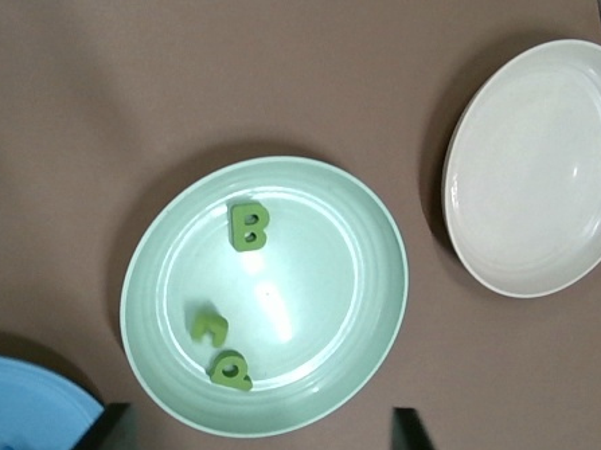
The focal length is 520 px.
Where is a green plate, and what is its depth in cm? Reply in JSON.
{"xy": [311, 302], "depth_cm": 37.9}
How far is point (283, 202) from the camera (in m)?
0.349
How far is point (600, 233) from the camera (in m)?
0.447
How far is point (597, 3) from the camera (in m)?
0.403
